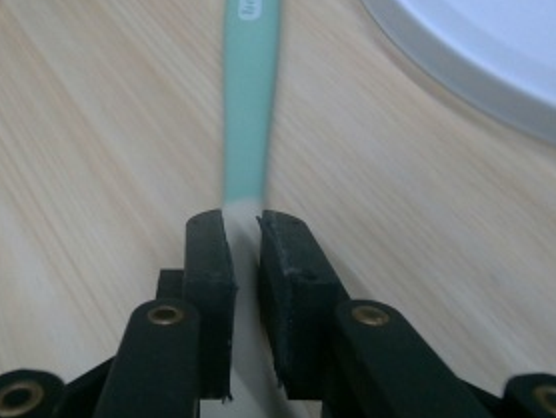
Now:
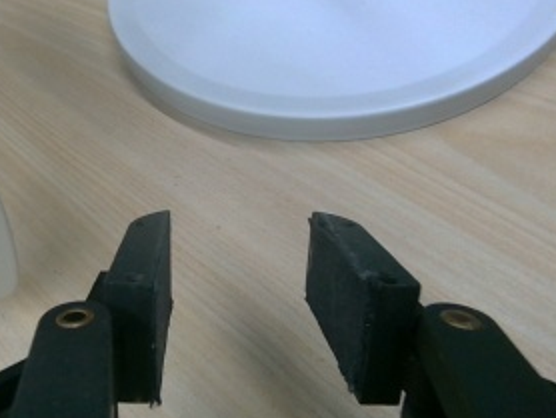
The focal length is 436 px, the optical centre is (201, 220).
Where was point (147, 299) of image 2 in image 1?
on the gripper
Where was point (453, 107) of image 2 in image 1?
out of view
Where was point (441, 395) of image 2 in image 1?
on the gripper
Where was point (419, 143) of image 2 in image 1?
out of view
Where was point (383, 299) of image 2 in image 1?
on the gripper
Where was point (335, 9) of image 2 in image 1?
out of view
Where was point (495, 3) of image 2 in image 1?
out of view
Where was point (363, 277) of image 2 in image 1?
on the gripper
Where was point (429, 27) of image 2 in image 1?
out of view
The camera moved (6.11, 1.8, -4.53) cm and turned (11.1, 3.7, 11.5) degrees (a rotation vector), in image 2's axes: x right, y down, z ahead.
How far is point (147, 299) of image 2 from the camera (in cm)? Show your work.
Match in image 1: it moves with the camera, so can't triangulate
Depth ≈ 7.2 cm
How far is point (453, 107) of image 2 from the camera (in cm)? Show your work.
Match in image 1: out of view, so can't triangulate
Depth ≈ 15.2 cm
